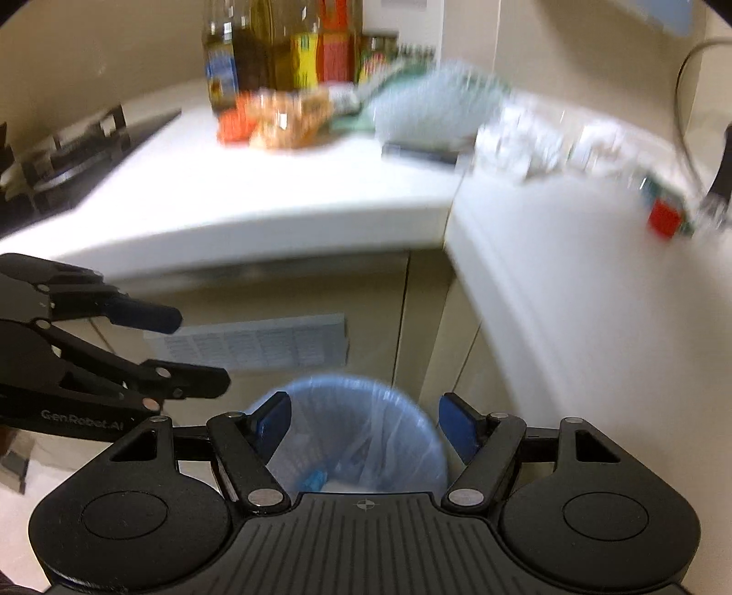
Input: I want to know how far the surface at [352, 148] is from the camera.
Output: 30.8 centimeters.
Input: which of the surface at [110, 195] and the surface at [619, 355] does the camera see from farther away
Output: The surface at [110, 195].
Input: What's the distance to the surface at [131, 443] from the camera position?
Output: 6.7 centimeters.
